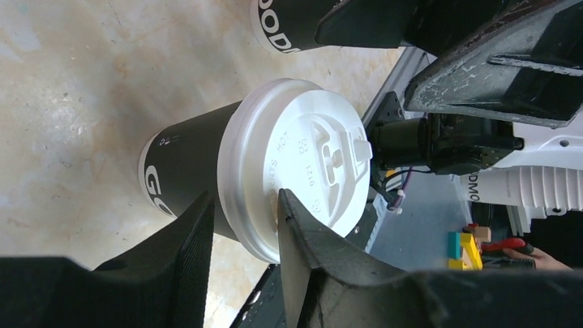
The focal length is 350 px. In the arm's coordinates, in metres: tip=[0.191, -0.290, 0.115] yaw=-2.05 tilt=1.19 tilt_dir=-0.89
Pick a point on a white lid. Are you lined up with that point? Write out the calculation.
White lid: pixel (295, 146)
Where the gripper would land if lowered straight down: (244, 198)
Offset right in the image: about 0.018 m
Offset up in the image: about 0.023 m
Image right, in the arm's axes = (cos(yaw), sin(yaw)) = (cos(-2.05), sin(-2.05)) = (-0.461, -0.887)
Image up, in the arm's axes = (-sin(yaw), cos(yaw)) = (0.887, -0.461)
Move = offset right * image right + offset up * image up = 0.018 * (-0.461, -0.887) + 0.023 * (0.887, -0.461) = (0.012, -0.027) m
Target = tip + move = (0.191, -0.290) + (0.012, -0.027) = (0.203, -0.317) m
Length of the move = sqrt(0.012^2 + (-0.027)^2) = 0.030 m
Lined up (within 0.02 m)? 0.030 >= 0.02, so no
